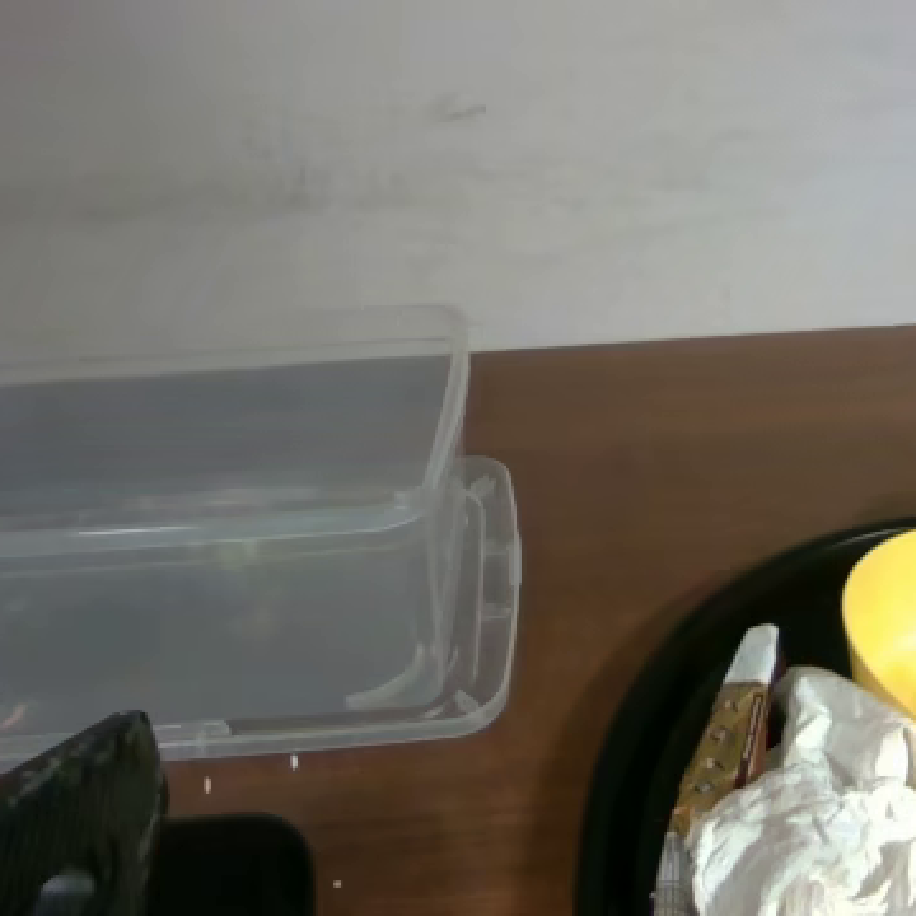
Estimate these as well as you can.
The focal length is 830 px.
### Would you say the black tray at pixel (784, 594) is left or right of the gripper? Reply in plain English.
Right, I think.

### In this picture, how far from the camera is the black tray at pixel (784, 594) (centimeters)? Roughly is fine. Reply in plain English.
Maybe 36 cm.

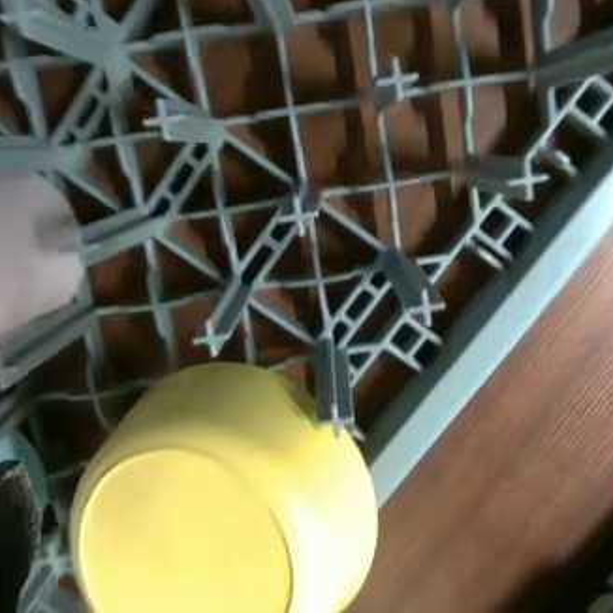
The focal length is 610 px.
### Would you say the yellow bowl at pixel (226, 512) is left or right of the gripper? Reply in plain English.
Left, I think.

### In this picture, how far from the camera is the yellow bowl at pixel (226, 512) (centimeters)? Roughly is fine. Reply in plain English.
Maybe 20 cm.

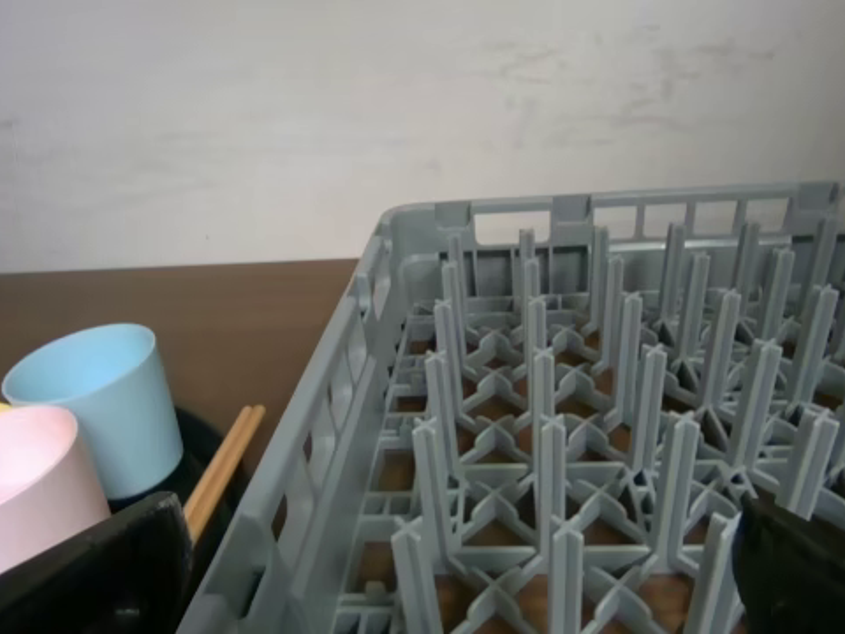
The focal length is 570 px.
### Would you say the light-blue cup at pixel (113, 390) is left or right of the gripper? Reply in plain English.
Left, I think.

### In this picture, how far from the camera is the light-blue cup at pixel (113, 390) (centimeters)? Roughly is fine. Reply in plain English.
Maybe 30 cm.

